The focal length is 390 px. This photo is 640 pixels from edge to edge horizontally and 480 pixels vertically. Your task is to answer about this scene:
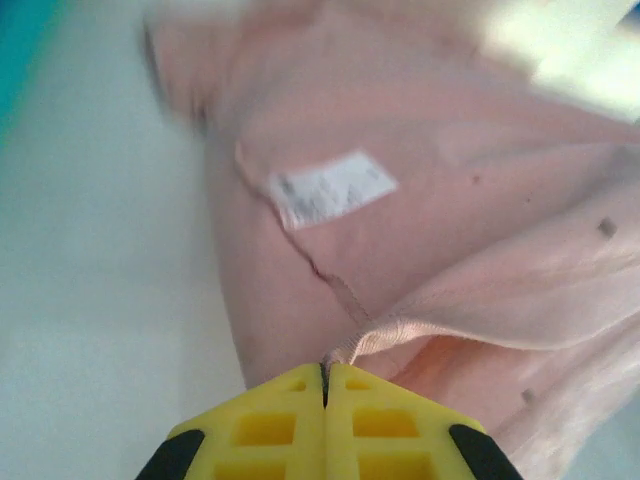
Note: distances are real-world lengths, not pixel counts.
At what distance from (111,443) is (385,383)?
9.39 inches

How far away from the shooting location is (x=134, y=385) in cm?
26.2

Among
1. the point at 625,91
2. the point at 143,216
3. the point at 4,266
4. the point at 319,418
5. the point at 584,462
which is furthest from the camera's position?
the point at 625,91

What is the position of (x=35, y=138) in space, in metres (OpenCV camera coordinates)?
(-0.231, -0.082, 0.315)

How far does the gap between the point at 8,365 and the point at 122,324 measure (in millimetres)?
67

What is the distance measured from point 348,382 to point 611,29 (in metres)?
0.76

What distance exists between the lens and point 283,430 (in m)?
0.07

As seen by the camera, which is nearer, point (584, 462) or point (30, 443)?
point (30, 443)

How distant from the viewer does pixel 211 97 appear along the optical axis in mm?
389

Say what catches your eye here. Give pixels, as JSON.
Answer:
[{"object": "white care label", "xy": [330, 188]}]

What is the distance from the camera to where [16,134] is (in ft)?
1.02

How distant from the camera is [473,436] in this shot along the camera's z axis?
0.06 metres

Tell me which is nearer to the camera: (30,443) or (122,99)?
(30,443)

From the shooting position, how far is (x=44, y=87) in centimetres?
33.8

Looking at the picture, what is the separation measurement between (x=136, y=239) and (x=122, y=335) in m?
0.07

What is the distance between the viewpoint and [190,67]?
0.40 meters

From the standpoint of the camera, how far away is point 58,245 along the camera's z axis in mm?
285

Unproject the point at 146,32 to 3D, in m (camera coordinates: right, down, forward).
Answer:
(-0.183, -0.217, 0.409)
